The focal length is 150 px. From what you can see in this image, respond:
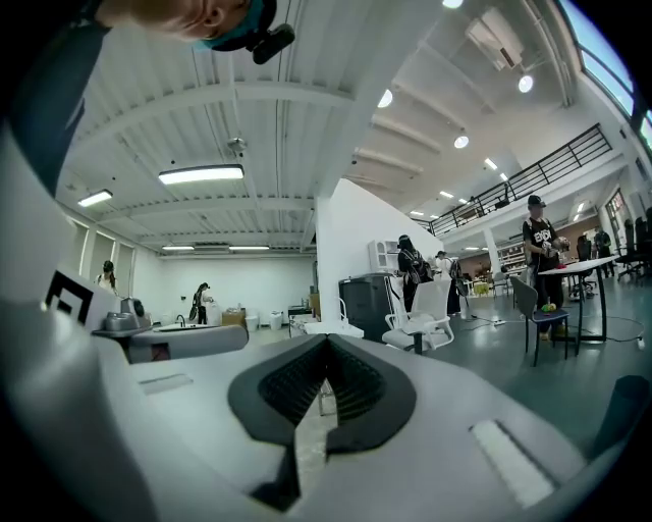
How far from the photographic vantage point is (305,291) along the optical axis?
5.32m

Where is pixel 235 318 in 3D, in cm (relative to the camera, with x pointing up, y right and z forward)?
(-186.6, -285.3, 414.5)

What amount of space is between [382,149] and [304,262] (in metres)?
5.17

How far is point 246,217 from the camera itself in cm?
318.1

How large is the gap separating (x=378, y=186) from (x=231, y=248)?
21.988ft

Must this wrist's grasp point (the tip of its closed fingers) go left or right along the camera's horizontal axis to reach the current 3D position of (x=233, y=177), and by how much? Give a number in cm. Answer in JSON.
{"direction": "left", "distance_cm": 112.7}

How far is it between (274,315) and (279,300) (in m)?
0.56

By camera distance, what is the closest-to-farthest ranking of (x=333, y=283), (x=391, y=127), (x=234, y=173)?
(x=234, y=173) → (x=333, y=283) → (x=391, y=127)

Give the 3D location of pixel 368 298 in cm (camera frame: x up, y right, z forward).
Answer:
(-46.2, 45.7, 170.9)

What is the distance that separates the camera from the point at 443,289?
1160 millimetres

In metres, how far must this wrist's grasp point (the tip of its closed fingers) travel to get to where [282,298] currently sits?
5.41

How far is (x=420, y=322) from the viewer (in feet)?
3.84

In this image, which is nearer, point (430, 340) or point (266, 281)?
point (430, 340)

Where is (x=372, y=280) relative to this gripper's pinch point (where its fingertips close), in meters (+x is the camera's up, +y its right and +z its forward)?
(-0.212, 0.514, 1.629)

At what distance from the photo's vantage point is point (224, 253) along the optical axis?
461.4cm

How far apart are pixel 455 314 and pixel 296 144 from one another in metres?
4.48

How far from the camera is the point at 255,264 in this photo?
16.618ft

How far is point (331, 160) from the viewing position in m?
1.58

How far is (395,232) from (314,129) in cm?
297.9

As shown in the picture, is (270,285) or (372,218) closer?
(372,218)

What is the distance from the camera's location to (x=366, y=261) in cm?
323.6

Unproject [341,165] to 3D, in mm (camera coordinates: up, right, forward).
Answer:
(1101, 157, 1671)

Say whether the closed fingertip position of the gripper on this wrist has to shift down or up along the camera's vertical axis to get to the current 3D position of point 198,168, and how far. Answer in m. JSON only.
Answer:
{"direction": "up", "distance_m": 1.072}

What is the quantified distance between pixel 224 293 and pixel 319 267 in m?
4.30

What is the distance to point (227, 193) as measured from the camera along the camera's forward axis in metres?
2.26

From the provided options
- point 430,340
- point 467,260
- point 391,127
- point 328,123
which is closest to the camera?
point 430,340

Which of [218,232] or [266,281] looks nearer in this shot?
[218,232]
